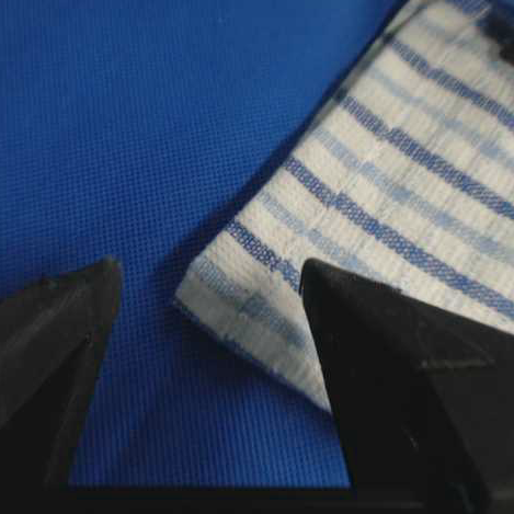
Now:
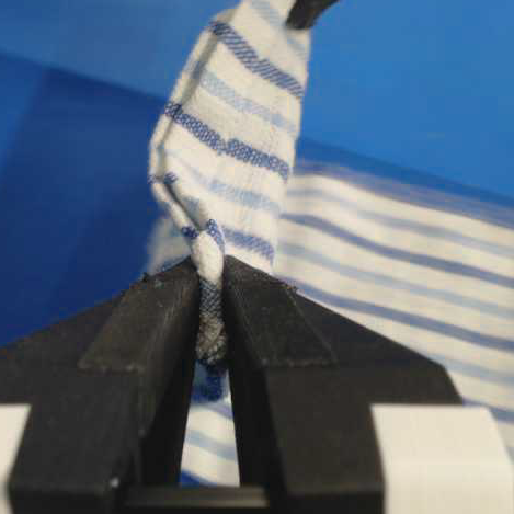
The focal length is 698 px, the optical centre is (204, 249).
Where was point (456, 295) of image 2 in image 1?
out of view
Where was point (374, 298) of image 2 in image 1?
out of view
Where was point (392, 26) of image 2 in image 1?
out of view
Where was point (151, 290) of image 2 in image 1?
on the gripper
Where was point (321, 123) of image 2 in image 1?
out of view
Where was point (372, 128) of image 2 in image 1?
out of view
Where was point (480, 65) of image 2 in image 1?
out of view
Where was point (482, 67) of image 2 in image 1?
out of view
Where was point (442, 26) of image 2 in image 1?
out of view
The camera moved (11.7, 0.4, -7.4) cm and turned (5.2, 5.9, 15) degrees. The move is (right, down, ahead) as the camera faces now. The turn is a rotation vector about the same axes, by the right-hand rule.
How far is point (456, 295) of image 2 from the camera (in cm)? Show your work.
In image 1: out of view, so can't triangulate
Depth ≈ 27.1 cm
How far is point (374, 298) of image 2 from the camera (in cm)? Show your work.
In image 1: out of view, so can't triangulate
Depth ≈ 26.8 cm
